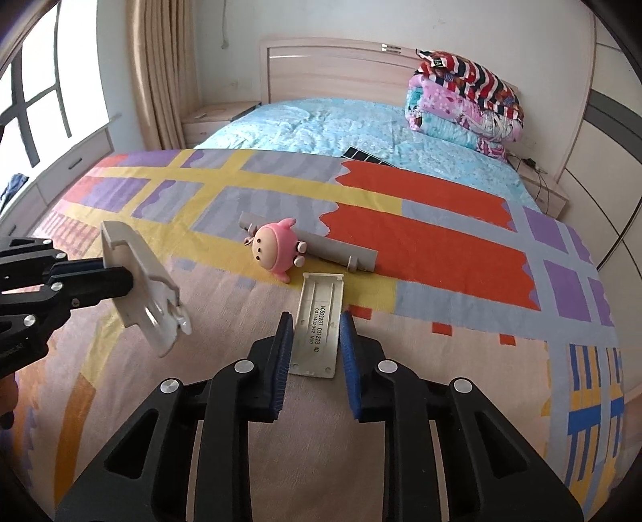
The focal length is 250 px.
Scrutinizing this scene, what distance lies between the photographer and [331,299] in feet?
0.388

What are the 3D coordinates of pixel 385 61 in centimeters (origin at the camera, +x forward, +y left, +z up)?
(96.9, -35.5, 108.7)

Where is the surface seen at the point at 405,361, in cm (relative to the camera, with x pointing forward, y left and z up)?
(10.1, -3.9, -4.5)

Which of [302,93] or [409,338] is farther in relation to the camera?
[302,93]

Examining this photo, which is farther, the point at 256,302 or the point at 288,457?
the point at 256,302

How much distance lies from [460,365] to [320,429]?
0.234 feet

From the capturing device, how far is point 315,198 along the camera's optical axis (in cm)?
17.0

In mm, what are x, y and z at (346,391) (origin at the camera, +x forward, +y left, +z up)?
(93, -11, -54)

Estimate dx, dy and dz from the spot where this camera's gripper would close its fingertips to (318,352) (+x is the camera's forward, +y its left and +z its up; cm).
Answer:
(-2.7, 0.2, -0.3)

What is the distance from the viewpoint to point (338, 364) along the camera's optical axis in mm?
100

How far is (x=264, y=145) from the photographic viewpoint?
30.53 inches

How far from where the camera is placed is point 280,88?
47.78 inches

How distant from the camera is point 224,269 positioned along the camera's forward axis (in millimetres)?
131

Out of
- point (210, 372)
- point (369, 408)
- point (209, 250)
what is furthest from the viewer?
point (209, 250)

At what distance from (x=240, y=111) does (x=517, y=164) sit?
1.604 meters

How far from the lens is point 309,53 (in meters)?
1.019

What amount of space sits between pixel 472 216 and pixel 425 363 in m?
0.128

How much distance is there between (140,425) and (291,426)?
0.194ft

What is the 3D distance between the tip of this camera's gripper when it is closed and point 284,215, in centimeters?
7.7

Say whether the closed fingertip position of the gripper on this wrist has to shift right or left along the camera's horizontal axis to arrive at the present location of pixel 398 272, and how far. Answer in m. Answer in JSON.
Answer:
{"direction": "right", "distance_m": 0.042}

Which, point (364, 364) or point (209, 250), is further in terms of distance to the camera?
point (209, 250)

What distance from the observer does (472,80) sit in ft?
2.242

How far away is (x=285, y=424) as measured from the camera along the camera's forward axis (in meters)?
0.084

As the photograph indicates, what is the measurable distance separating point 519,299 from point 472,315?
45 millimetres

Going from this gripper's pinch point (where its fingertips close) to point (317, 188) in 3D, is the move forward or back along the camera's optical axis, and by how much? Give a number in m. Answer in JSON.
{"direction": "forward", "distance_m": 0.049}

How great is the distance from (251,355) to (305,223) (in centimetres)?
9.3

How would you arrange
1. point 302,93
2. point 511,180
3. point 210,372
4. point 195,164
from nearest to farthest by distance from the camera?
point 210,372, point 195,164, point 511,180, point 302,93
